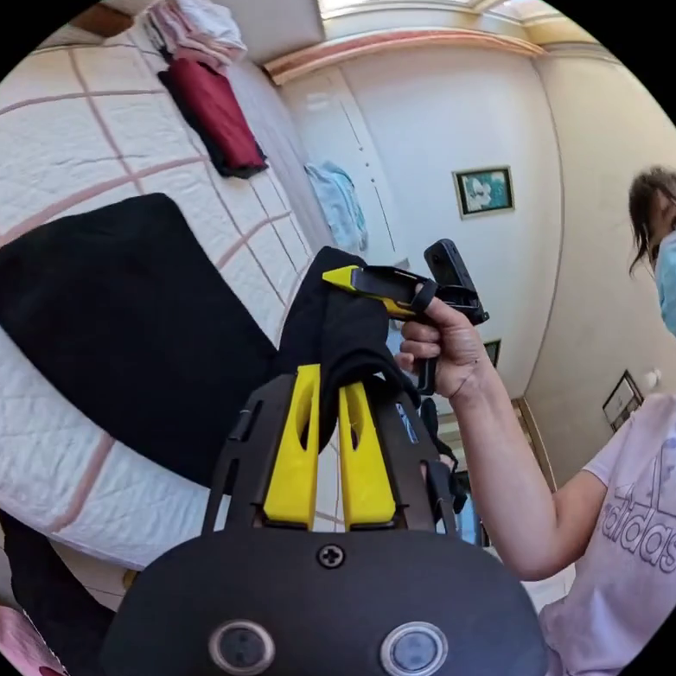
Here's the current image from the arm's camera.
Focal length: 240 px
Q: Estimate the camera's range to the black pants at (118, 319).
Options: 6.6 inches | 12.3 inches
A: 6.6 inches
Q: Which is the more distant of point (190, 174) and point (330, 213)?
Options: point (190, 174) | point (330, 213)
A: point (330, 213)
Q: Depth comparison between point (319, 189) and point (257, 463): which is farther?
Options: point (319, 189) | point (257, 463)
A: point (319, 189)
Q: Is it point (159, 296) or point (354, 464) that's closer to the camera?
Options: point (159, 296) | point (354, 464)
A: point (354, 464)
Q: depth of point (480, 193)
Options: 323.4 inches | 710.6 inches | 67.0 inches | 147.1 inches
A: 67.0 inches
